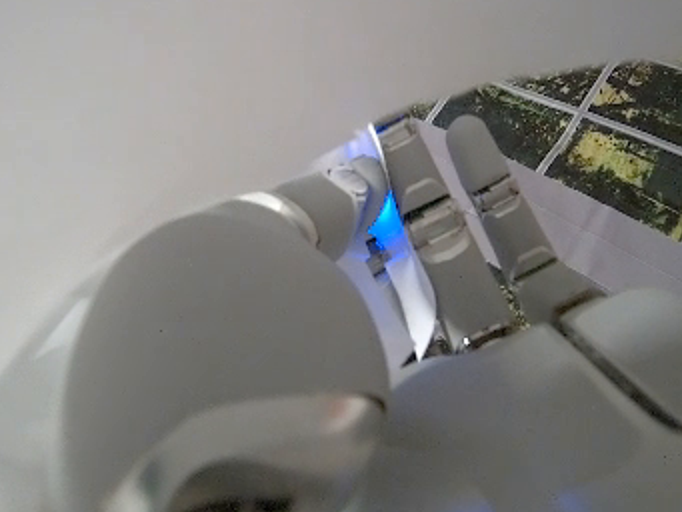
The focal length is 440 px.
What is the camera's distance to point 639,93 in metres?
0.657

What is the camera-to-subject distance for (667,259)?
556 mm

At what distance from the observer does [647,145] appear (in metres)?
0.624

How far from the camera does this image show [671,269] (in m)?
0.550

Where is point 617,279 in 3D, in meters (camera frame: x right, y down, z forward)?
(0.355, 0.027, 0.559)

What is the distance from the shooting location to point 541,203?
24.62 inches

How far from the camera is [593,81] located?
68.8 cm

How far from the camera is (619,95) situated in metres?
0.665

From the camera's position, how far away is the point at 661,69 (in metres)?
0.662

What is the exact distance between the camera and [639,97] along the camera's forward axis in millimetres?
655
